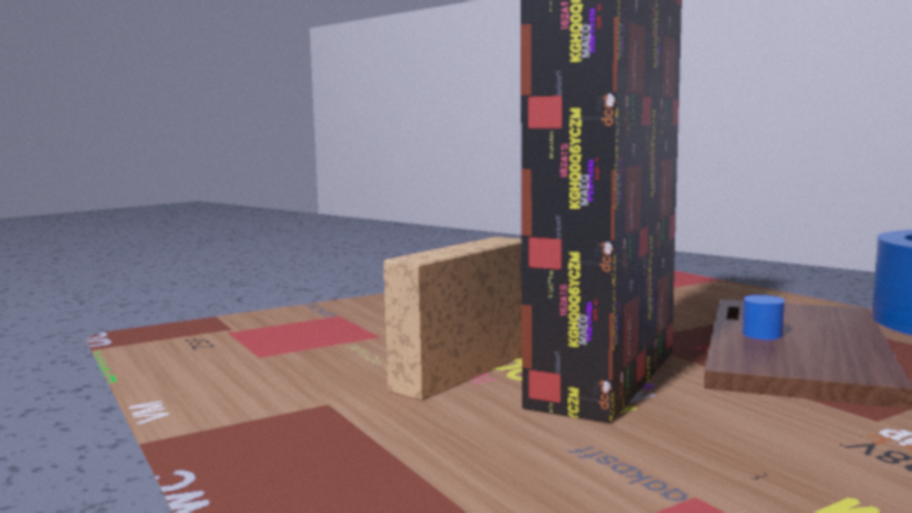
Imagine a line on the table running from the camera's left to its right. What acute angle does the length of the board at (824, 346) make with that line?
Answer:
roughly 69 deg
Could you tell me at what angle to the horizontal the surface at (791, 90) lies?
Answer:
roughly 90 deg
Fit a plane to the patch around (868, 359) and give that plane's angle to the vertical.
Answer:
roughly 90 deg
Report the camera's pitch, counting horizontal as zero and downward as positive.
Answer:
roughly 9 deg
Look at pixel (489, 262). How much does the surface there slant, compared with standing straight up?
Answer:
roughly 0 deg
